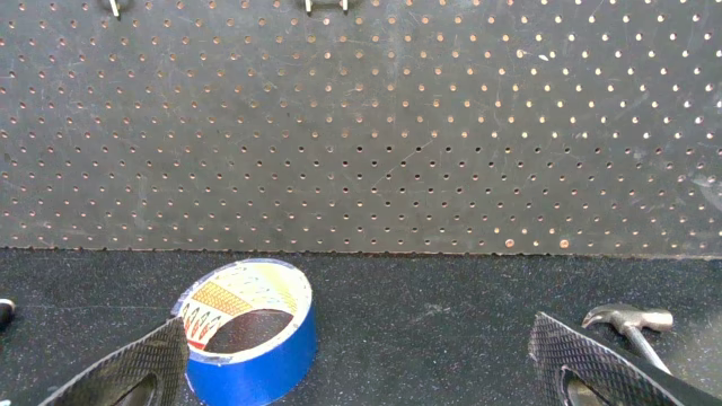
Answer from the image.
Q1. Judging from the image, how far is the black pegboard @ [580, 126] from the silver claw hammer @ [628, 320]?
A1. It comes to 0.156 m.

